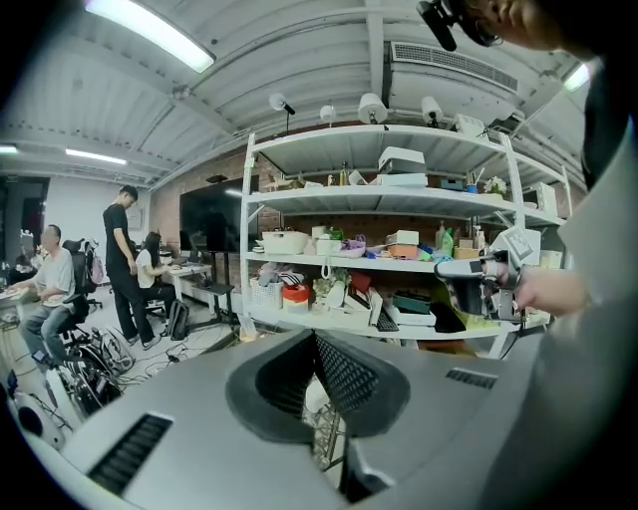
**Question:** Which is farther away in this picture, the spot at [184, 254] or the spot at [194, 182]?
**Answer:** That would be the spot at [194, 182].

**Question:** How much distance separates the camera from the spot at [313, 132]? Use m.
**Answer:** It's 0.85 metres away.

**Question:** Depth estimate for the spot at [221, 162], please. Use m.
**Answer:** Roughly 1.93 metres.

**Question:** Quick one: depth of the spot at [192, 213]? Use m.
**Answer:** Roughly 1.42 metres.

